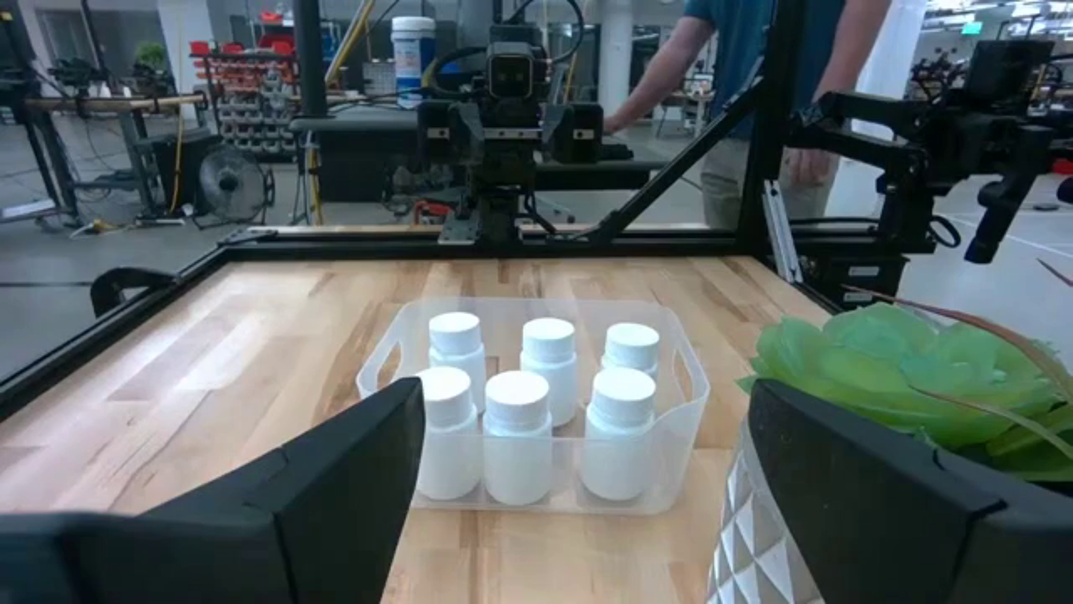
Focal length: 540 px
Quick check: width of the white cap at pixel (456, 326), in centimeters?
3.6 cm.
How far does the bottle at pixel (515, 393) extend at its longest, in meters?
0.085 m.
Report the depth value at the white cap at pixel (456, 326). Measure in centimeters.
39.1 cm.
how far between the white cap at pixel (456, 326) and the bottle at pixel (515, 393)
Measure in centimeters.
8.7 cm.
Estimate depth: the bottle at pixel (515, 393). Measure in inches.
12.9 in.
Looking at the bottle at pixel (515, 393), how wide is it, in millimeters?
40 mm.
